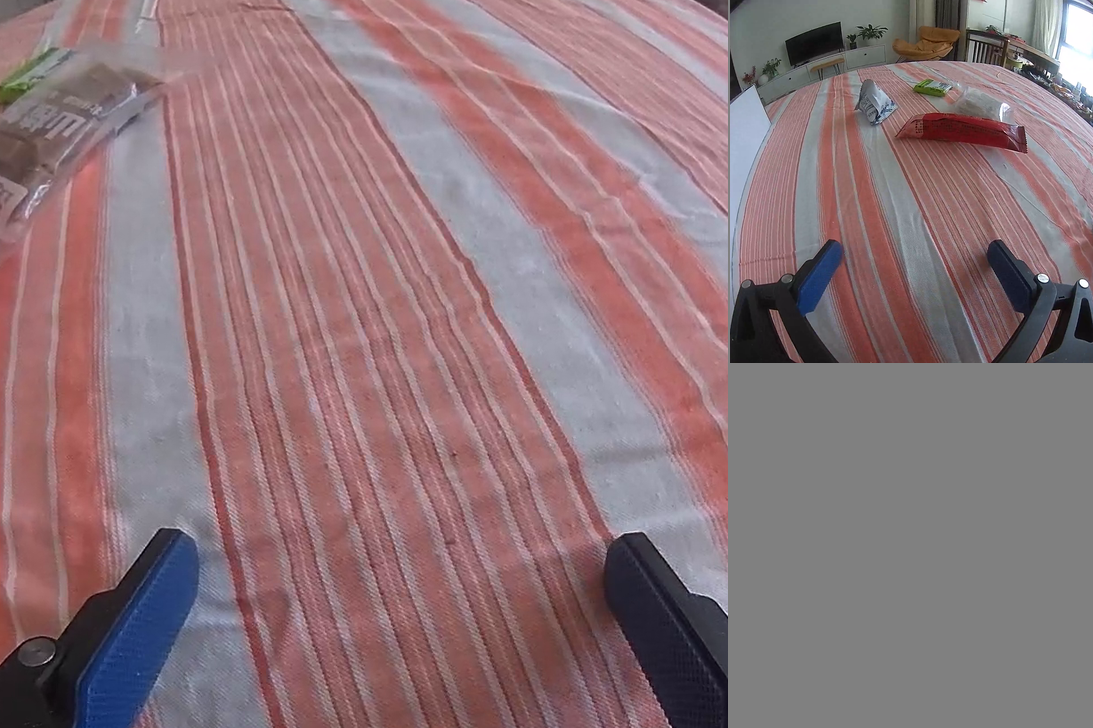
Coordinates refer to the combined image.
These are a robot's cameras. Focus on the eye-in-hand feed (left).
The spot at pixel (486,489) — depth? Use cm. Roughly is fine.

12 cm

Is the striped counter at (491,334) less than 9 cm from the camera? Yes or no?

no

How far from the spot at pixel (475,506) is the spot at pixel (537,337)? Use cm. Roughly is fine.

5 cm

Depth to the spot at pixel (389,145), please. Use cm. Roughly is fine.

20 cm

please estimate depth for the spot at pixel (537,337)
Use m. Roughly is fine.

0.14 m

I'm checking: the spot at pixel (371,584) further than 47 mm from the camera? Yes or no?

yes

